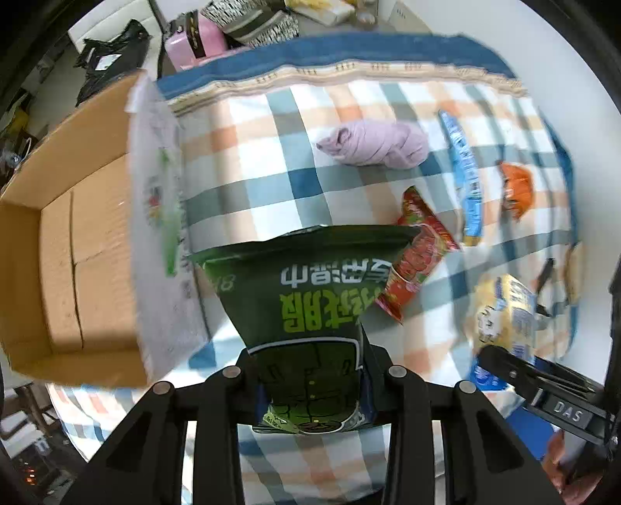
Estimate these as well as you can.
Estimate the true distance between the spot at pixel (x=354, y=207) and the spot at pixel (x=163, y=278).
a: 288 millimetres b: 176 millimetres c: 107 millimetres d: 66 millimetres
b

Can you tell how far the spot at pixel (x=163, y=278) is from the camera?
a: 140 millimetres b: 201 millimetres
a

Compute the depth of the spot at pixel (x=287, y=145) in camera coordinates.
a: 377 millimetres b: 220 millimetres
b

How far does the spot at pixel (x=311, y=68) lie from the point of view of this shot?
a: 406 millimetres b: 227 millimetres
b

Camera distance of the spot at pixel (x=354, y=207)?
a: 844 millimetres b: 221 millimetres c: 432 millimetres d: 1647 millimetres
b

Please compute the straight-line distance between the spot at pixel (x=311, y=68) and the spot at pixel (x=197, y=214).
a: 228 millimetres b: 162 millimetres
a

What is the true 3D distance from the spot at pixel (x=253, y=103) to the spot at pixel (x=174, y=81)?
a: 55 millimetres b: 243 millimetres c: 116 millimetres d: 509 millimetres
c

